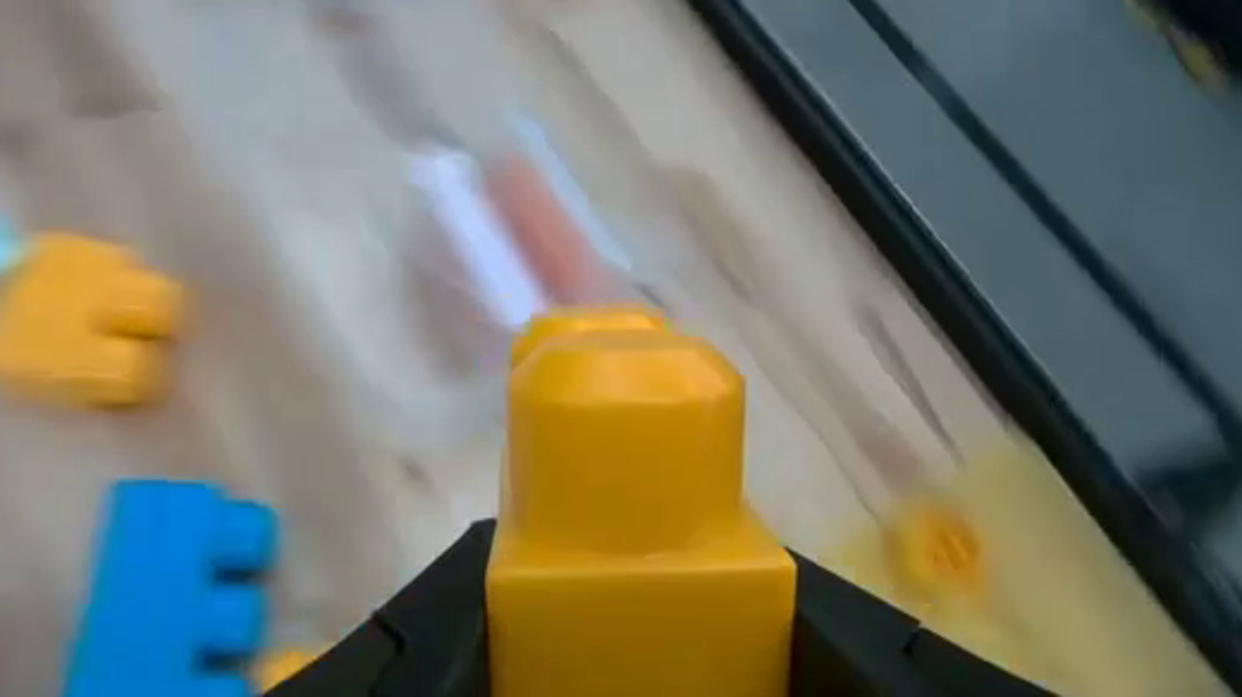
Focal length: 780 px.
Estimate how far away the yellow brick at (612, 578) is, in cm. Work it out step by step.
Actual size ~ 3.1 cm
Edge pixels: (488, 578), (794, 578)
Size in pixels = 794 - 488 = 306 px
Distance = focal length * actual size / size in pixels = 780 * 3.1 / 306 = 7.9 cm
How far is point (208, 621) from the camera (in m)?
0.279
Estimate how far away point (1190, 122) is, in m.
2.023
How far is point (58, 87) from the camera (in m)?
0.378
